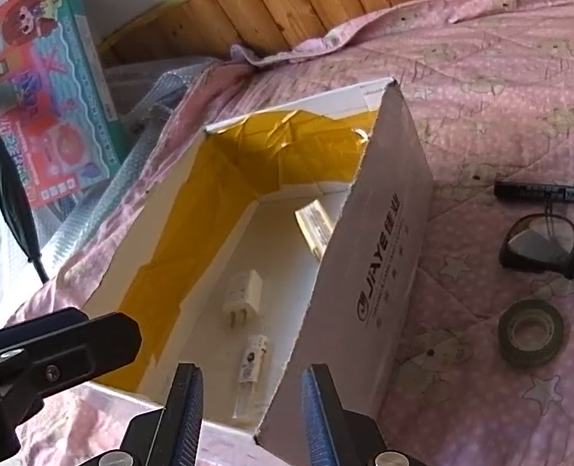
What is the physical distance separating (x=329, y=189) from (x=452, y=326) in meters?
0.225

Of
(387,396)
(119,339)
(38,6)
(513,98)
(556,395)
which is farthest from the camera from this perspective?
(38,6)

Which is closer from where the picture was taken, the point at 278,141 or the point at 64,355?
the point at 64,355

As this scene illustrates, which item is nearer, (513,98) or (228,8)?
(513,98)

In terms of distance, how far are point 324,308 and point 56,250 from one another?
0.755m

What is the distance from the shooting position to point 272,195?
0.522 m

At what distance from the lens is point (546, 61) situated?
1.538 ft

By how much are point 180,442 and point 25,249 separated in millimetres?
767

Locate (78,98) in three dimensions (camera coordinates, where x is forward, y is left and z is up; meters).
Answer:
(0.808, 0.415, 0.280)

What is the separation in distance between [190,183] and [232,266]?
10.0cm

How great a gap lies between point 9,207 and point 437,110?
0.731 m

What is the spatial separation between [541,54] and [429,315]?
404mm

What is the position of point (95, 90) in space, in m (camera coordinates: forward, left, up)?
(0.810, 0.378, 0.293)

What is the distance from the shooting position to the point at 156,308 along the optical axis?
0.407 m

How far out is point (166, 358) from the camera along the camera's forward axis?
0.408 meters

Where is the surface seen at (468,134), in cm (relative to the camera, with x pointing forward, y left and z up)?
(44.2, -19.4, 10.6)

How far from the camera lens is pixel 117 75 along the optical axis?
875 mm

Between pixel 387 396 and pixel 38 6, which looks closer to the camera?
pixel 387 396

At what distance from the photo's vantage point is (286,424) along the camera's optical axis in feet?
0.633

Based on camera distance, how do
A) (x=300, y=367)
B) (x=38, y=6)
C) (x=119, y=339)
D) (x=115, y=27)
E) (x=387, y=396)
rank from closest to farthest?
(x=119, y=339) → (x=300, y=367) → (x=387, y=396) → (x=38, y=6) → (x=115, y=27)

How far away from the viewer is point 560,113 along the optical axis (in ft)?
1.296

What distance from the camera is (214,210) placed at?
0.482 meters

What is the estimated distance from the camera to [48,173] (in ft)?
2.827
